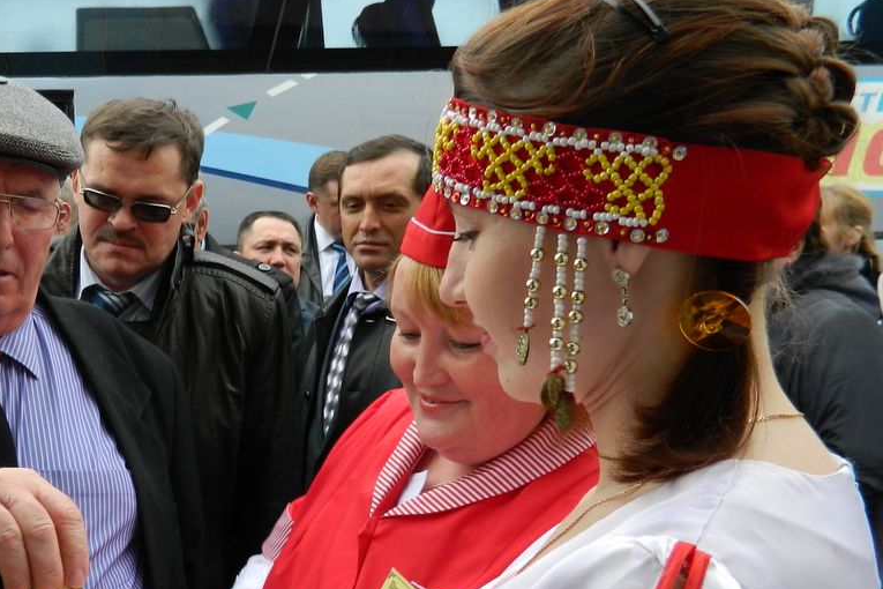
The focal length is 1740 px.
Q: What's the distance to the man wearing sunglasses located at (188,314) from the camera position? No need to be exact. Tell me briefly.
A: The man wearing sunglasses located at (188,314) appears at a camera distance of 2.7 meters.
